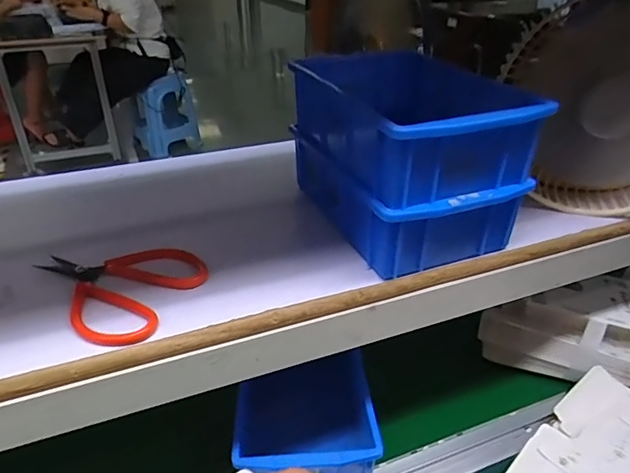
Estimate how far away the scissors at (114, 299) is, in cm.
36.2
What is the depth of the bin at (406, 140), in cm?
40.5
